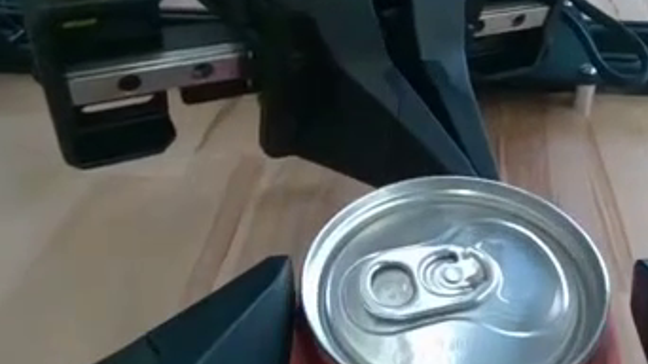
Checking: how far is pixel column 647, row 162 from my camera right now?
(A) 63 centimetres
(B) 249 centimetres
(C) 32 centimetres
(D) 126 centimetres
C
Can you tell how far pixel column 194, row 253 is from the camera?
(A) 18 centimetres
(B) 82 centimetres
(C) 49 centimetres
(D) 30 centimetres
D
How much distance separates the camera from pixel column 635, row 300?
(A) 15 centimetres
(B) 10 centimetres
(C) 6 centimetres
B
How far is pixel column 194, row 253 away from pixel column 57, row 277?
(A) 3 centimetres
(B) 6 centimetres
B
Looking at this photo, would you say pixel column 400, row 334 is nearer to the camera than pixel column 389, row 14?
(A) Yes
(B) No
A
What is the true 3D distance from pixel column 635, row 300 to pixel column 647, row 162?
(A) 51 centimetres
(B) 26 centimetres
B
